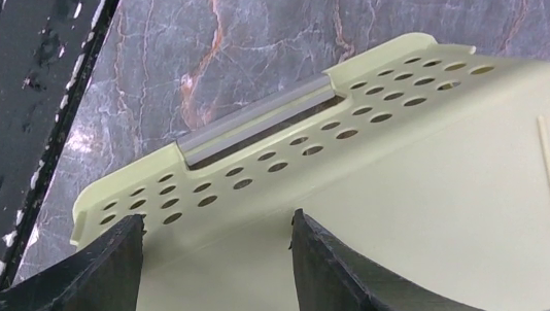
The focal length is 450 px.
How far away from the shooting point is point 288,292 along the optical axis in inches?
6.22

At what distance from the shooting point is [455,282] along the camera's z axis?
17.6 cm

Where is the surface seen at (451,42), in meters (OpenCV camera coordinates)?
(0.091, -0.059, 0.247)

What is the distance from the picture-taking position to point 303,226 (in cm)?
13.2

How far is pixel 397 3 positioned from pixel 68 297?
21.2cm

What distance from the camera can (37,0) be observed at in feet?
0.615

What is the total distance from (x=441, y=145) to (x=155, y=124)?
0.419 ft

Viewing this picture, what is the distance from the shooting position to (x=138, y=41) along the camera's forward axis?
0.204 metres

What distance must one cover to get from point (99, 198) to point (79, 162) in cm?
2.0

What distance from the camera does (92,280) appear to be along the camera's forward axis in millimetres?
86

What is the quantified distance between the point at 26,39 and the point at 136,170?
0.252ft

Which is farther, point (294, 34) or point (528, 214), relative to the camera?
point (294, 34)

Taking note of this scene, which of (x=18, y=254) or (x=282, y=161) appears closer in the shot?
(x=282, y=161)

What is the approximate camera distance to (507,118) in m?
0.165

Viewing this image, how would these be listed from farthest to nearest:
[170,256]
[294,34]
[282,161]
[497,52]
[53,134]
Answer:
[497,52] > [294,34] > [53,134] > [282,161] > [170,256]

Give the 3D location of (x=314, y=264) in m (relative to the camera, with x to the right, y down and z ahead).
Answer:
(0.010, 0.028, 0.113)

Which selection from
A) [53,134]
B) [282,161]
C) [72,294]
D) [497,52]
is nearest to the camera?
[72,294]

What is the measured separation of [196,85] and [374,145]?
0.098 metres

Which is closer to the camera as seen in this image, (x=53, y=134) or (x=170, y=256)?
(x=170, y=256)

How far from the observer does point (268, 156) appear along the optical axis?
179 mm

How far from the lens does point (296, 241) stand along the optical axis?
0.139m

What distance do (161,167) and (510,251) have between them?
15.1 centimetres

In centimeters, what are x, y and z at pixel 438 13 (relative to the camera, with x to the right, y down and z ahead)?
(8.2, -7.2, 24.2)
